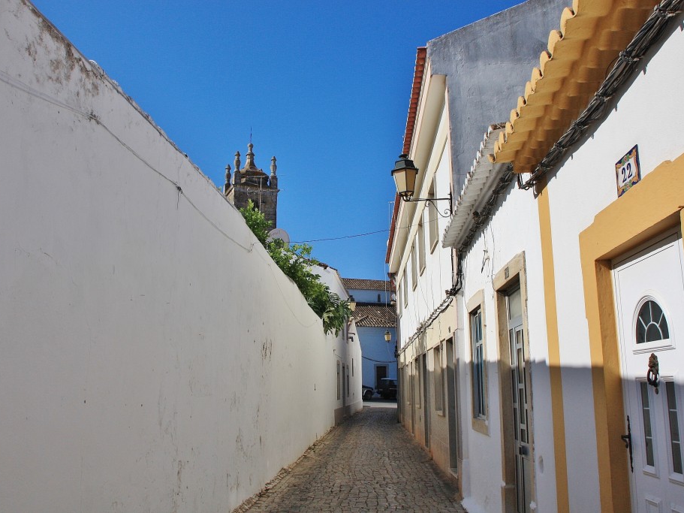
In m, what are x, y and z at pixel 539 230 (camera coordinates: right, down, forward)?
(1.50, -0.20, 4.99)

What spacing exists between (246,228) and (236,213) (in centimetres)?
49

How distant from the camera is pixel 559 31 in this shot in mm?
3489

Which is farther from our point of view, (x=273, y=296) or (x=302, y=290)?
(x=302, y=290)

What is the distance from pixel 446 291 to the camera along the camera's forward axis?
9.28m

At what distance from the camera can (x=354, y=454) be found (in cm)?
1306

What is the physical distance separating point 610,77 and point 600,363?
1597mm

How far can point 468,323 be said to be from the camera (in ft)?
27.1

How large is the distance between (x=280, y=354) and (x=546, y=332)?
5.71 meters

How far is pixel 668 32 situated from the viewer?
2.96 metres

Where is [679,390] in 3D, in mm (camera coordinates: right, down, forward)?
(1591, 630, 3100)

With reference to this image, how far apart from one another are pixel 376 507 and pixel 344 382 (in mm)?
17662

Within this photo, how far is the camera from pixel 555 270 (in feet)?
15.3

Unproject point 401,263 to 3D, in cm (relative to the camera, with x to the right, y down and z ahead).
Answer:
(187, 21, 2069)

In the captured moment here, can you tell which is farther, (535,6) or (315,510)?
(535,6)

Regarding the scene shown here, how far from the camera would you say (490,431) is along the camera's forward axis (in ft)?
22.2

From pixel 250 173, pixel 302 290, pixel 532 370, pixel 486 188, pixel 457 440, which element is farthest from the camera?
pixel 250 173

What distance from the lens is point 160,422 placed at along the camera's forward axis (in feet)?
15.3

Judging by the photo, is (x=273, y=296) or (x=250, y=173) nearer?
(x=273, y=296)

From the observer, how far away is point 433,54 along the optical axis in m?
9.32

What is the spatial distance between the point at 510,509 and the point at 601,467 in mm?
2582

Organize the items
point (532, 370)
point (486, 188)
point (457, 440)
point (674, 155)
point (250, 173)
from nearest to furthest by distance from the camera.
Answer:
point (674, 155), point (532, 370), point (486, 188), point (457, 440), point (250, 173)

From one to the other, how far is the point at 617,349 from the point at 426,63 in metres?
6.49
